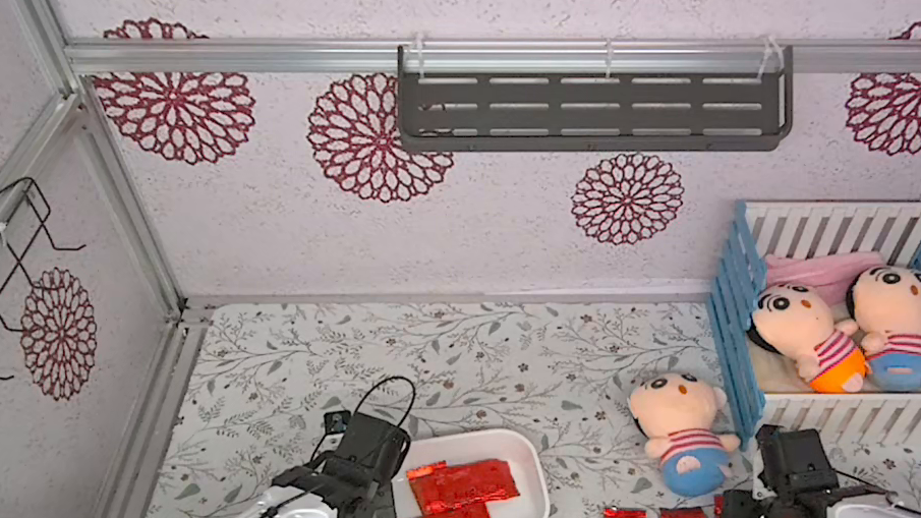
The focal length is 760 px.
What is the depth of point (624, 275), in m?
1.27
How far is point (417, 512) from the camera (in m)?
0.99
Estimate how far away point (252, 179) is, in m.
1.11
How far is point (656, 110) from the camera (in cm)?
95.6
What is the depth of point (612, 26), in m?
0.94
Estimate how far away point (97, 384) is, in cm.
106.4
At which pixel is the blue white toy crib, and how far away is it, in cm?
(838, 323), 105.3 cm
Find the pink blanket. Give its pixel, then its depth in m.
(830, 277), 1.117 m
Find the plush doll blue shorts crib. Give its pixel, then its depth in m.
(895, 307), 1.020 m
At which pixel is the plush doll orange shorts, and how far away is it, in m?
(798, 324), 1.030 m
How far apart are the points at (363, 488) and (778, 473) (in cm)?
43.0
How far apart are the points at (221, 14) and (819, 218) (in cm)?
84.0
